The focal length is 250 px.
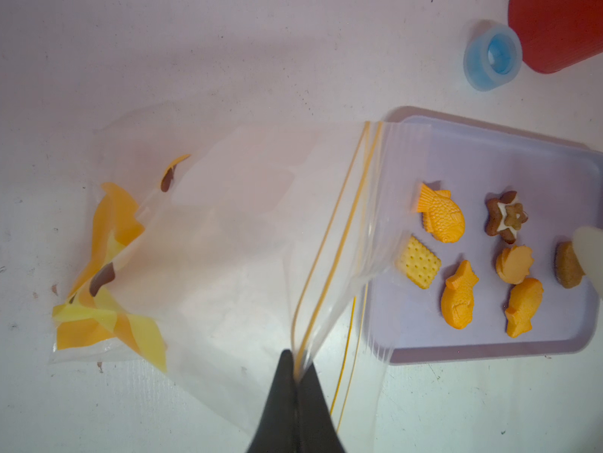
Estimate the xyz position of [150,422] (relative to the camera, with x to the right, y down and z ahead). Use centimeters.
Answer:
(-12.3, 15.0, 20.4)

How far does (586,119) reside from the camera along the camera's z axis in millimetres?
313

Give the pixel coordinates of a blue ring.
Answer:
(492, 56)

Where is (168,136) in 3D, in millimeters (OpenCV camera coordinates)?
(-104, -66, 192)

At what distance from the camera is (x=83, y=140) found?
177mm

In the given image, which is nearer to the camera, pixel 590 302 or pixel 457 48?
pixel 457 48

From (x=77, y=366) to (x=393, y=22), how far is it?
0.38m

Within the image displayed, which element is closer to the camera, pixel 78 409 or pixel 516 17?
pixel 78 409

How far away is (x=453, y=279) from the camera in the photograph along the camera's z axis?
26.7 centimetres

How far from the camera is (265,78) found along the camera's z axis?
0.686 feet

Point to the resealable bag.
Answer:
(243, 235)

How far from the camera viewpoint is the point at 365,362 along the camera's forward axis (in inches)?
10.05

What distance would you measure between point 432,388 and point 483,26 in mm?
360

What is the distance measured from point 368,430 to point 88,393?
0.830ft

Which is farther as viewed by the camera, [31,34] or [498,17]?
[498,17]

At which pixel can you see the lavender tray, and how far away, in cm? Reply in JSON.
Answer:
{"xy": [478, 353], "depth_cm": 28.6}

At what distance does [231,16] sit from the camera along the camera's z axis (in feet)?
0.65

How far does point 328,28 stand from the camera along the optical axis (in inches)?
8.70

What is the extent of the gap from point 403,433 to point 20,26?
45.9 cm

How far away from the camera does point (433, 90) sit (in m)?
0.25
